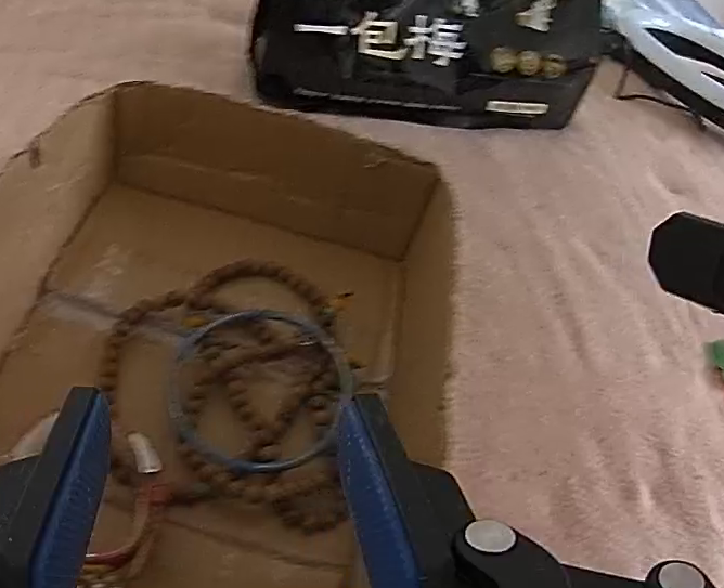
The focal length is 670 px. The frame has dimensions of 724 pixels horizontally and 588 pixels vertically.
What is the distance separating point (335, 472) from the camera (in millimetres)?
249

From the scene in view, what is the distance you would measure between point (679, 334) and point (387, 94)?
0.233m

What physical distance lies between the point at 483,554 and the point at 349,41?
0.362 metres

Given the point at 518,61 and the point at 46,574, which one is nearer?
the point at 46,574

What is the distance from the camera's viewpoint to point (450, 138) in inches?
16.93

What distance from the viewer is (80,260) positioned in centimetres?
28.0

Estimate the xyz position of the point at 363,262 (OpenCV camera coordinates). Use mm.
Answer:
(1, -15, 326)

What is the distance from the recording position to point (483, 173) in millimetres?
412

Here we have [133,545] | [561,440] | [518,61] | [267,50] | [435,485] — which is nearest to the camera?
[435,485]

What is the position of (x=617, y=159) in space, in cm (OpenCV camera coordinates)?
(19.5, -9.5, 46.9)

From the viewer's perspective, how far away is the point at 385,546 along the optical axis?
84 millimetres

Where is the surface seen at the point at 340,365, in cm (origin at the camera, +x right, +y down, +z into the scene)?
(-0.8, 2.9, 27.0)

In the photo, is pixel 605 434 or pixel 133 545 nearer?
pixel 133 545

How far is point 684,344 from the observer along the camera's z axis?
1.164 ft

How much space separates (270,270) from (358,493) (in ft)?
0.692

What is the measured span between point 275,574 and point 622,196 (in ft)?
1.124

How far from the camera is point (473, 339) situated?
31.9 cm

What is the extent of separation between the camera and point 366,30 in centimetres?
38.7

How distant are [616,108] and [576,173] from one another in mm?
134

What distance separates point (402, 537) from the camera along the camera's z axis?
0.082m

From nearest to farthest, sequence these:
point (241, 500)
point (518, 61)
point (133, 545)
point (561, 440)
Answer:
point (133, 545) < point (241, 500) < point (561, 440) < point (518, 61)

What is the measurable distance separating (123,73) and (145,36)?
0.174ft

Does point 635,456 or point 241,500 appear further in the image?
point 635,456
